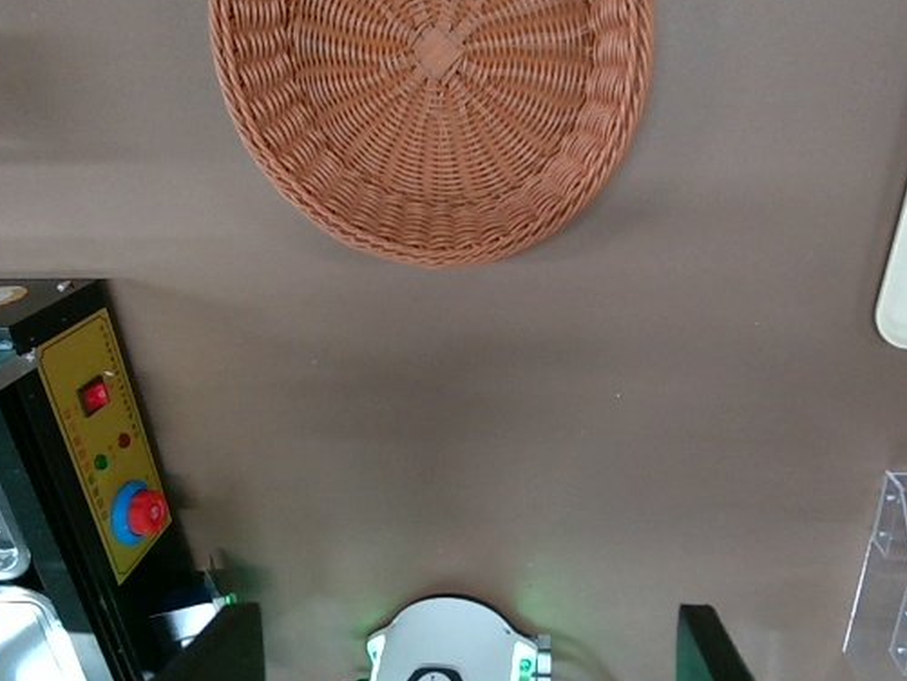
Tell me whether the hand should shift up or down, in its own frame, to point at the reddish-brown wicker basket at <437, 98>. Go up.
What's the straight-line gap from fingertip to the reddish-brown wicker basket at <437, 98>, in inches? The gap is 17.4 in.
